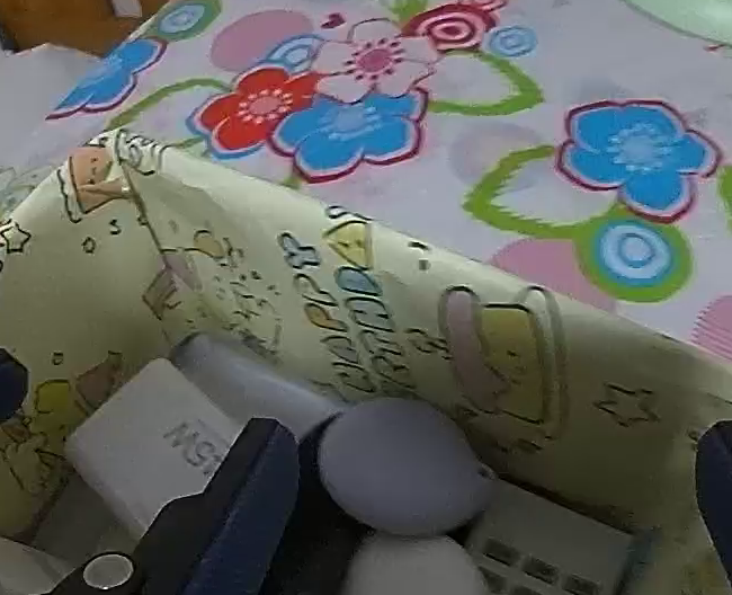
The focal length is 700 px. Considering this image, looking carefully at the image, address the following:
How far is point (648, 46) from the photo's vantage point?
1.161 ft

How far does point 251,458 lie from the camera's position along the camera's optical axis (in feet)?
0.342

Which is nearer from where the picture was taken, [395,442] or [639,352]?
[639,352]

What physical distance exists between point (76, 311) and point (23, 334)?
20mm

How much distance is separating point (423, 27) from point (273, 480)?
0.331 metres

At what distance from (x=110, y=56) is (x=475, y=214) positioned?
260mm

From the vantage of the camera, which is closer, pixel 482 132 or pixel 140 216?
pixel 140 216

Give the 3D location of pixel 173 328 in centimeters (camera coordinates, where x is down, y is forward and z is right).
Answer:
(1.1, 23.9, -6.8)

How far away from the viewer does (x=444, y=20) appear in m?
0.383

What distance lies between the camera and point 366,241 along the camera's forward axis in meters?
0.158

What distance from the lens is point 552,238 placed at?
276 millimetres

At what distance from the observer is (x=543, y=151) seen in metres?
0.308

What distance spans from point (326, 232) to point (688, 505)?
4.13 inches

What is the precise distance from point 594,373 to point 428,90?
232mm

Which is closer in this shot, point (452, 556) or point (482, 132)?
point (452, 556)

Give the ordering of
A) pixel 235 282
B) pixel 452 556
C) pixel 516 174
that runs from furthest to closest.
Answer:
1. pixel 516 174
2. pixel 235 282
3. pixel 452 556

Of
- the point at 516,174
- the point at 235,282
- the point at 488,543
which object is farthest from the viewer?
the point at 516,174

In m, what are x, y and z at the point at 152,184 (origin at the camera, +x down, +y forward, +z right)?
(-0.031, 0.189, -0.061)

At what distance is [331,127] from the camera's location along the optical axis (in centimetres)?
33.2

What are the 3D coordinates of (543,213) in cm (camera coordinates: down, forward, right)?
(-3.5, 28.6, 7.5)

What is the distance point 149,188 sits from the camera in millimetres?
193

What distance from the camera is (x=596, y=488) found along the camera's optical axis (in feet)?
0.569

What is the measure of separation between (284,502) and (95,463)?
10.5cm
